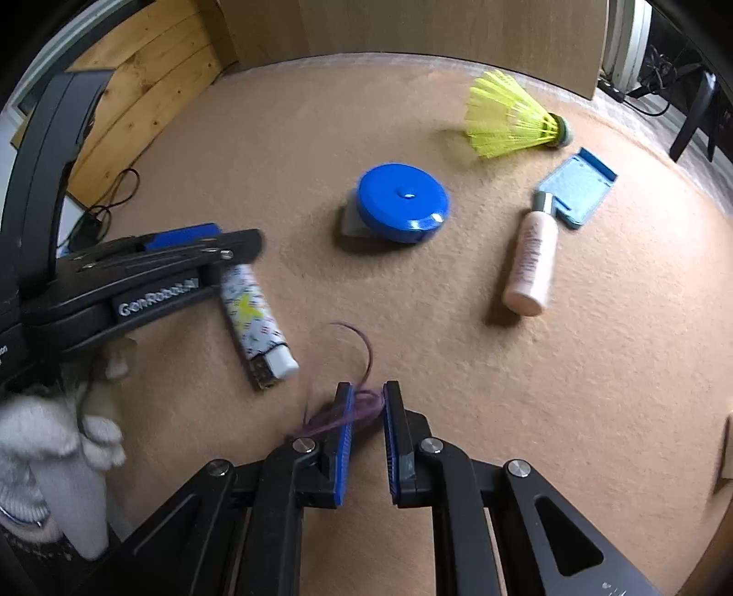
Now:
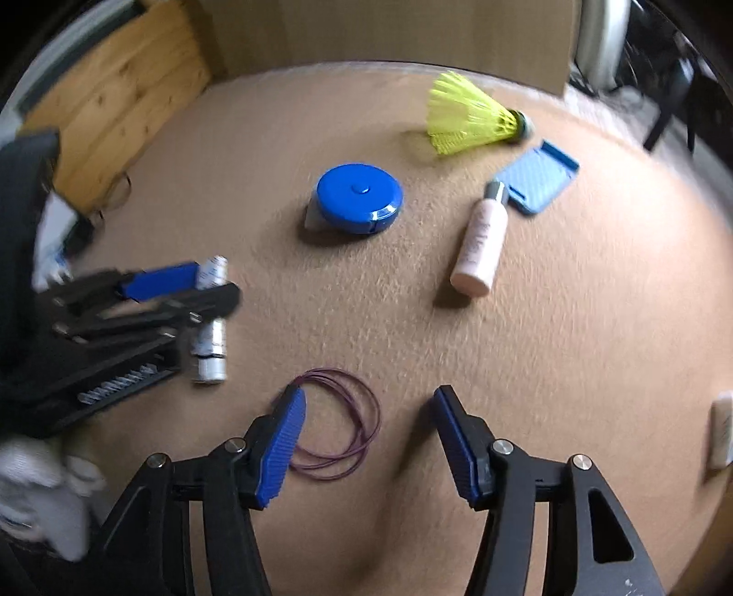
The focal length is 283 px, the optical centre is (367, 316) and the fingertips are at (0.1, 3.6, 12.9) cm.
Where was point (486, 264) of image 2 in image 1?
[539, 283]
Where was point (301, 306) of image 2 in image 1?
[342, 321]
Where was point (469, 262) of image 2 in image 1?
[524, 281]
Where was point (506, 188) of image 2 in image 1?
[553, 199]
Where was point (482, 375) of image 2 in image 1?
[531, 395]
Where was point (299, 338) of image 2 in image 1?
[341, 357]
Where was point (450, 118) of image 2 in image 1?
[490, 119]
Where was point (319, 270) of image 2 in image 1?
[360, 281]
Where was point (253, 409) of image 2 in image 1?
[285, 427]
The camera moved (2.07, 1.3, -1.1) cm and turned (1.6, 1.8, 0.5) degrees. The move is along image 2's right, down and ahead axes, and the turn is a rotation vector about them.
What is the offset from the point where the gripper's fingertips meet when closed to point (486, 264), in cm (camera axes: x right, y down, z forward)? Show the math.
Same point in image 1: (539, 283)
Lens distortion: too large to triangulate
Depth by eye ≈ 13.0 cm
Right of the camera ≈ 5.9 cm
Down from the camera ≈ -2.6 cm
From the fingertips = (right, down, depth) - fingertips = (5.9, -2.6, 13.0) - (0.1, 3.6, 12.9) = (5.8, -6.2, 0.1) cm
Would the fingertips close on that exact spot? no
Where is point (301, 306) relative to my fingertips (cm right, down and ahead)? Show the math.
Same point in image 1: (342, 321)
Lens distortion: small
Corrected for the turn = (342, 321) rotated by (-1.6, -1.8, -0.5) degrees = (333, 329)
Shift in x = 333 - 301 = 32 px
Pixels from centre = 333 - 367 = -34 px
Depth = (focal length · move right - pixels from centre · move ahead) / shift = (283 · 2.07 - (-34) · (-1.1)) / 32 = (585.81 - 37.4) / 32 = 548.41 / 32 = 17.1 cm
Right of the camera = (x - centre x) · depth / focal length = (301 - 367) · 17.1 / 283 = -4.0 cm
Down from the camera = (y - centre y) · depth / focal length = (306 - 316) · 17.1 / 283 = -0.6 cm
From the fingertips = (right, down, depth) - fingertips = (-4.0, -0.6, 17.1) - (0.1, 3.6, 12.9) = (-4.1, -4.2, 4.2) cm
Would the fingertips close on that exact spot? no
